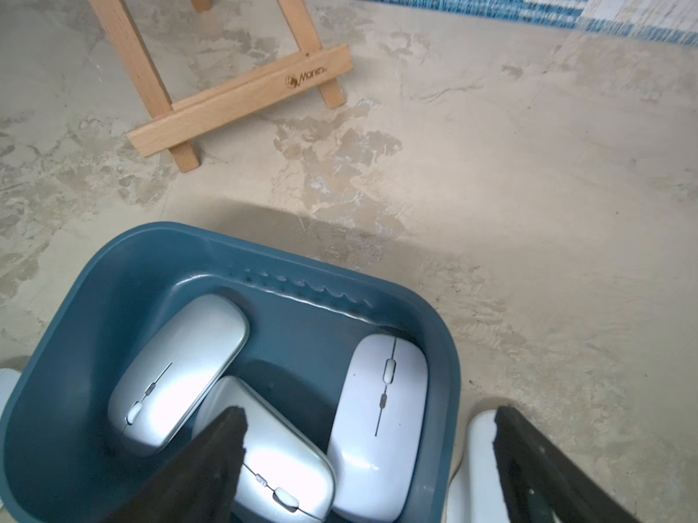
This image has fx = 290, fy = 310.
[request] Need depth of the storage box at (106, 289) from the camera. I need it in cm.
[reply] The storage box at (106, 289) sits about 21.7 cm away.
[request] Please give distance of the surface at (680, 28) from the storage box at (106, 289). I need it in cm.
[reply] 61.1 cm or so.
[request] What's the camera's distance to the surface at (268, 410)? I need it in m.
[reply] Close to 0.200 m.
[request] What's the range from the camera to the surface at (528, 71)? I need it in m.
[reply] I'd say 0.301 m.
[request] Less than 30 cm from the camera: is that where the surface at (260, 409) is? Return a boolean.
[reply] true
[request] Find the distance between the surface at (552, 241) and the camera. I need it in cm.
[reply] Estimated at 24.4 cm.
